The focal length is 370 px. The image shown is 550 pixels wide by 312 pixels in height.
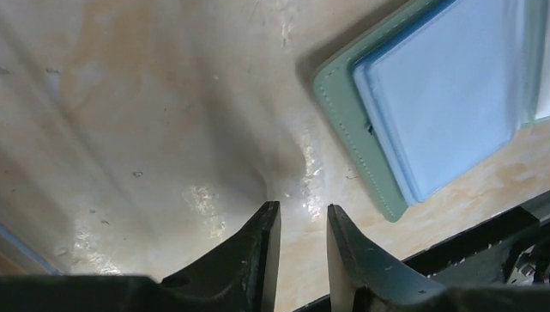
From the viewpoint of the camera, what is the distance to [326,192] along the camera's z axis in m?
0.16

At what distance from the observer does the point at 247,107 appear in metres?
0.12

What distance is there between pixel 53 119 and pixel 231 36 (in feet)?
0.17

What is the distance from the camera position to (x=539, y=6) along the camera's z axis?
0.14 meters

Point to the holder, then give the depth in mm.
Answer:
[360, 122], 142 mm

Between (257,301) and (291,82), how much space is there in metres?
0.07

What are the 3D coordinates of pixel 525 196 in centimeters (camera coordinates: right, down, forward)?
(17.2, 2.8, 24.1)

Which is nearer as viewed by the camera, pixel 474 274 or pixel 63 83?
pixel 63 83

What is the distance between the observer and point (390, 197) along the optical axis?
17.7 centimetres

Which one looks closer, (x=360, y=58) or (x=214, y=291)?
(x=214, y=291)

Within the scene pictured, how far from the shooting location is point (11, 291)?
3.5 cm

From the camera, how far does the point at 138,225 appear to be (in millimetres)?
137

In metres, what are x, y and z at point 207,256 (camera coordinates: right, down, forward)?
(-0.017, 0.025, 0.093)

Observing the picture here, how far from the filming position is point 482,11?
0.12 m

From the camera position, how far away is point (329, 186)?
0.529ft

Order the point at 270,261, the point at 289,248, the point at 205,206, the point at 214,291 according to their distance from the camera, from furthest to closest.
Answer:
the point at 289,248
the point at 205,206
the point at 270,261
the point at 214,291

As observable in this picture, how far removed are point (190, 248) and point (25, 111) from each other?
0.08 metres

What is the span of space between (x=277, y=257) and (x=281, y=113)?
59 millimetres
